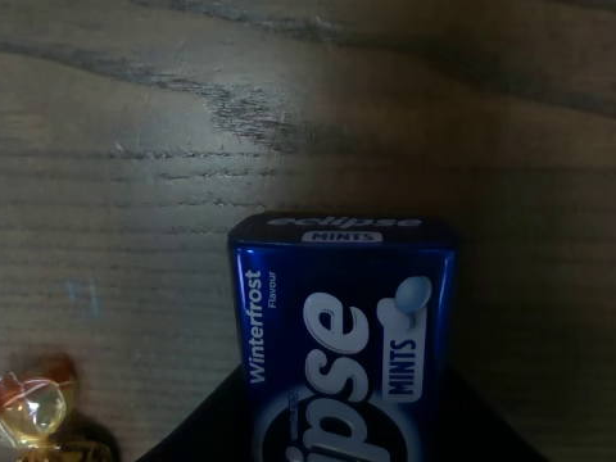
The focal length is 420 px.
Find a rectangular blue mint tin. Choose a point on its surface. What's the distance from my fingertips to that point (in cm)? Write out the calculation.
Where the fingertips would meet: at (355, 364), depth ≈ 9.9 cm
Rectangular blue mint tin: at (340, 340), depth ≈ 6.8 cm
Ahead = object depth − fingertip depth = 6.8 − 9.9 = -3.1 cm
Right of the fingertips ≈ -0.3 cm
Down from the fingertips ≈ -1.3 cm
Total distance = √(ahead² + right² + down²) = √((-3.1)² + (-0.3)² + (-1.3)²) = 3.4 cm
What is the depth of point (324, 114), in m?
0.085
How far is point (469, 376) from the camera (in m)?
0.097
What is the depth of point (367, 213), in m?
0.089
